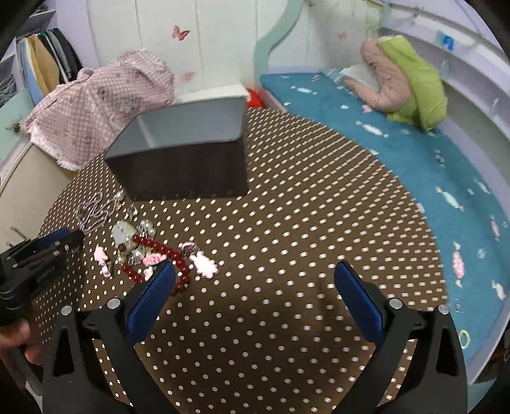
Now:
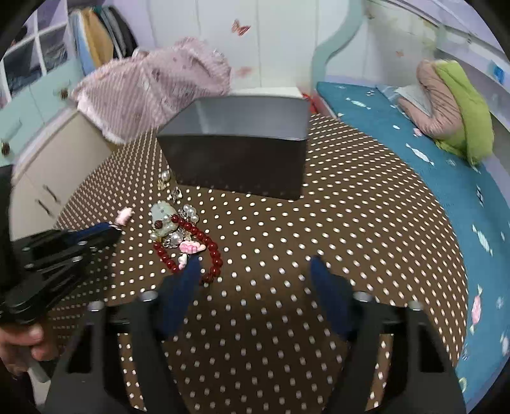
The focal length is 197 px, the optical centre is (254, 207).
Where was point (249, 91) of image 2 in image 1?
[194, 95]
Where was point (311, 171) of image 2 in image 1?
[256, 165]
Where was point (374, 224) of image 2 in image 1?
[325, 205]
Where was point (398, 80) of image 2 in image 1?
[342, 61]
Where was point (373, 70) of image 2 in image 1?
[316, 55]
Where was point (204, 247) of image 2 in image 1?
[165, 256]
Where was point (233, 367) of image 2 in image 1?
[218, 367]
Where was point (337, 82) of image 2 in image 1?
[280, 72]
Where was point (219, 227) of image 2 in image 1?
[176, 235]
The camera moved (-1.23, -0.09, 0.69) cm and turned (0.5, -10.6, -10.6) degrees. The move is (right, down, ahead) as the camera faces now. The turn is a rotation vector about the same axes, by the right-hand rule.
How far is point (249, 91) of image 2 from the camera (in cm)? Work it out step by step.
In image 1: (194, 95)
Lens distortion: too large to triangulate
Depth ≈ 120.9 cm
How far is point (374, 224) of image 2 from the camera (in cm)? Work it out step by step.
In image 1: (325, 205)
Lens distortion: too large to triangulate
Depth ≈ 16.2 cm
